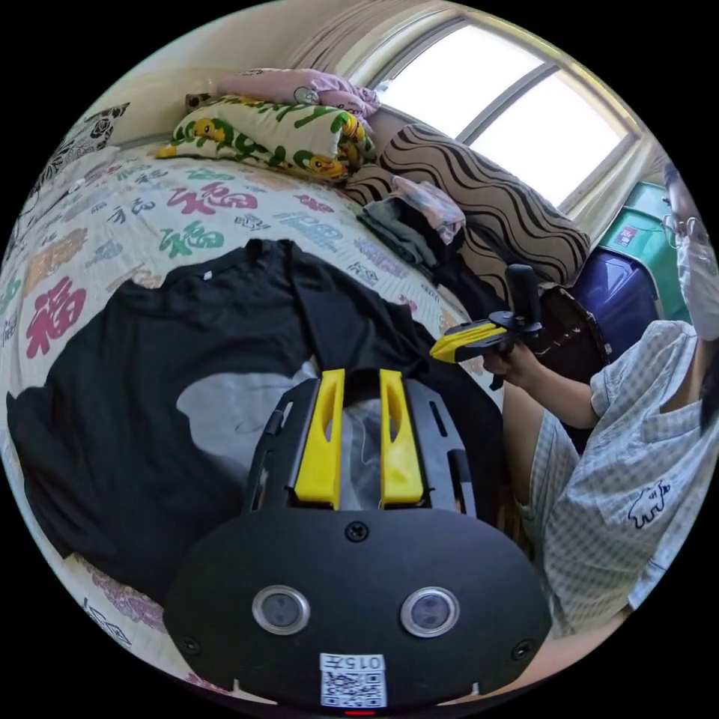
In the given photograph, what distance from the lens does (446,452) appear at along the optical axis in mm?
72

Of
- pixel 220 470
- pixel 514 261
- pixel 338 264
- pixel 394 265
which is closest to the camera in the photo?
pixel 220 470

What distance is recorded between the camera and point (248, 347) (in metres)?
0.181

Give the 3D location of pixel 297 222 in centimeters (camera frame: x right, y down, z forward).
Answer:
(-13.5, -29.3, 36.0)

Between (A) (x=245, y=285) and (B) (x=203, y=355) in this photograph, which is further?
(A) (x=245, y=285)

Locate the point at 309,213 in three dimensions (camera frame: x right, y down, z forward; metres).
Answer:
(-0.131, -0.370, 0.422)

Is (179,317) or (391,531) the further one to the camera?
(179,317)

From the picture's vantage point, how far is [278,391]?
181 millimetres

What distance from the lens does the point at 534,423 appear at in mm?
381

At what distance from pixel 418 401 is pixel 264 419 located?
131 mm

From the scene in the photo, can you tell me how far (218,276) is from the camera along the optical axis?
7.77 inches

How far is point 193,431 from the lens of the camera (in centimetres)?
12.6

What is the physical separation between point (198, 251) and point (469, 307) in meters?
0.636

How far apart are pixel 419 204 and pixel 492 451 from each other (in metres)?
0.643

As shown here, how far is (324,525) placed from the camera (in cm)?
4.6

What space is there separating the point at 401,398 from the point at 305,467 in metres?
0.053

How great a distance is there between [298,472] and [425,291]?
505 mm

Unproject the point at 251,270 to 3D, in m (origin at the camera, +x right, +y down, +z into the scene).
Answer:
(-0.140, -0.118, 0.224)

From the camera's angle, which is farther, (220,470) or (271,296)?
(271,296)

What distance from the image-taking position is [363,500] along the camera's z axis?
0.166 metres

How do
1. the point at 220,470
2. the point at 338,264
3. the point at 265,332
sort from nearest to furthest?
the point at 220,470 → the point at 265,332 → the point at 338,264

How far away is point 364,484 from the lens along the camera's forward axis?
0.571 feet

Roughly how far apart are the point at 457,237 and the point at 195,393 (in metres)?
0.798
